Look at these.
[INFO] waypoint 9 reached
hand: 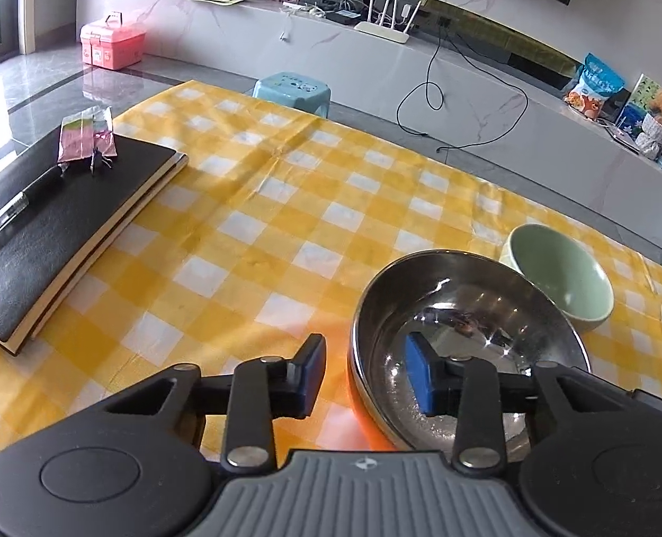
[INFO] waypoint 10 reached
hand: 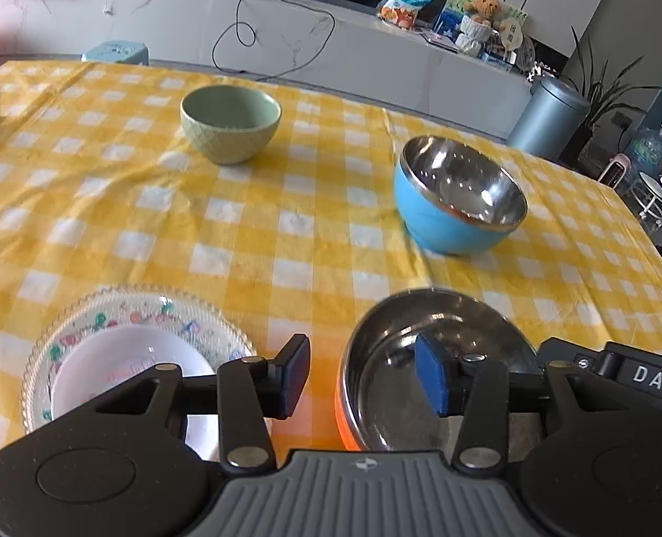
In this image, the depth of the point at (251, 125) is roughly 38.3 cm.
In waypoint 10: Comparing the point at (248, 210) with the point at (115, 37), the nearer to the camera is the point at (248, 210).
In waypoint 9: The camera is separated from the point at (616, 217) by 128.6 cm.
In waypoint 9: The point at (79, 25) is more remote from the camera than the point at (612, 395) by 140.9 cm.
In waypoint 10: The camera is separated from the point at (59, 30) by 113.0 cm.
